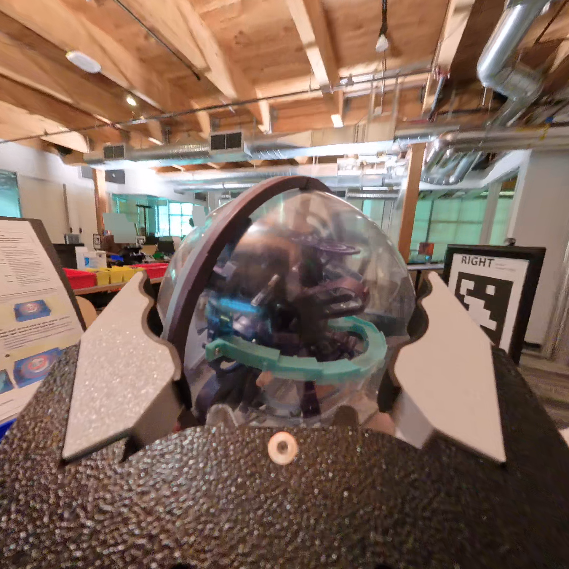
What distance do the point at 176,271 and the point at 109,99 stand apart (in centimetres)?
576.2

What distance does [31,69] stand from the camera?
3162 mm

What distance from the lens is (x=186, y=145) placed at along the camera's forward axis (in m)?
4.346

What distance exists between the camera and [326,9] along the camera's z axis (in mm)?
2346

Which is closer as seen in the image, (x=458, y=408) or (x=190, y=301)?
(x=458, y=408)

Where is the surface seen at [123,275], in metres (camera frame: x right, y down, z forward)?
(-1.355, -0.076, 2.004)

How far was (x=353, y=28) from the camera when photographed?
2542 mm

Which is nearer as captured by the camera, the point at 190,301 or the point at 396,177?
the point at 190,301

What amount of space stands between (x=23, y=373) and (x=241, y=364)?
2.139ft

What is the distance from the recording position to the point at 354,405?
0.409ft

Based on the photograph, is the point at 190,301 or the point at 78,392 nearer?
the point at 78,392

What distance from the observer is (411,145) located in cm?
356.8

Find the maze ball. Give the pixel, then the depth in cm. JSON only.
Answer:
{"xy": [289, 308], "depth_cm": 11.9}

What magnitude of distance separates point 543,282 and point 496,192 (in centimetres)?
179.7

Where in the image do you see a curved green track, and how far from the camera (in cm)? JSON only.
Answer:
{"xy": [308, 360], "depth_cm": 11.2}

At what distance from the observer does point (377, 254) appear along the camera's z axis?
0.141 m

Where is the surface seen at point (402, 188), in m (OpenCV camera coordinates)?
(2.340, -1.912, 4.731)

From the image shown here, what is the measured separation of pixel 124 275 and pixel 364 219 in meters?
2.331

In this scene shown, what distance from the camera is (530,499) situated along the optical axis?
0.046 meters
